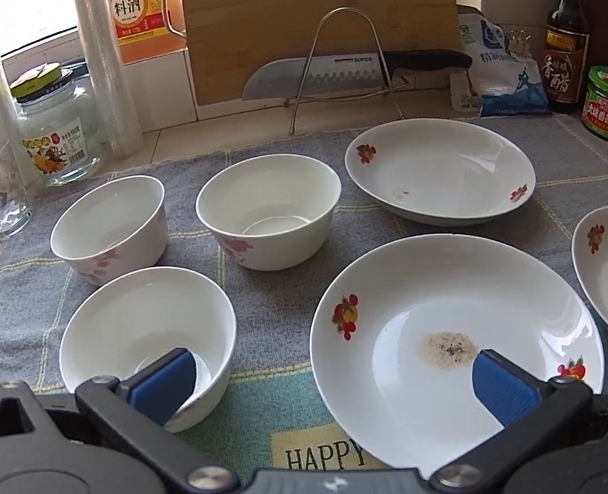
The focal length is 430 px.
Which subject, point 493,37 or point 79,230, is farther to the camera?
point 493,37

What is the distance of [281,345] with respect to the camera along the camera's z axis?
0.28m

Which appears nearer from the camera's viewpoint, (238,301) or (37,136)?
(238,301)

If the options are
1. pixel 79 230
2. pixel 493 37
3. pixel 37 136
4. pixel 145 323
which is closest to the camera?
pixel 145 323

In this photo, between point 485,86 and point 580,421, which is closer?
point 580,421

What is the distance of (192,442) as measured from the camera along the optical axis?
0.765ft

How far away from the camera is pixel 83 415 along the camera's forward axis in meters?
0.08

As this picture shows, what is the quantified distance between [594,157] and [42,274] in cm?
63.6

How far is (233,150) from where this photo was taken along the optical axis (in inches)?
19.53

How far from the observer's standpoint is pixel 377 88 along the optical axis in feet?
1.69

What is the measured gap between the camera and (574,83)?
49.5 cm

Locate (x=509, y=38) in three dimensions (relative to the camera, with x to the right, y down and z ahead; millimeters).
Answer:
(289, -302, 507)

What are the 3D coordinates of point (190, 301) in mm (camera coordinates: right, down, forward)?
(-74, 35, 269)

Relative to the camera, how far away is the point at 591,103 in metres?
0.47

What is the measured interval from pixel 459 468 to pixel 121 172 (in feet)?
1.69

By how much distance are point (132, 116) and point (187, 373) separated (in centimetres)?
48.1

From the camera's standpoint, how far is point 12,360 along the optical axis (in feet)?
0.94

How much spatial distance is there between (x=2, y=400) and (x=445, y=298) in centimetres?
27.6

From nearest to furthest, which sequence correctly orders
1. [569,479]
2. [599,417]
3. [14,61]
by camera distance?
[569,479]
[599,417]
[14,61]

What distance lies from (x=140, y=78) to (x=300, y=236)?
0.40 m

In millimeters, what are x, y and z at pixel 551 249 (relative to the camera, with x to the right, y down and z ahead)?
(213, 2, 323)

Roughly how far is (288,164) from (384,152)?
0.12 metres

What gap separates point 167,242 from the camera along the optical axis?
37.7 centimetres
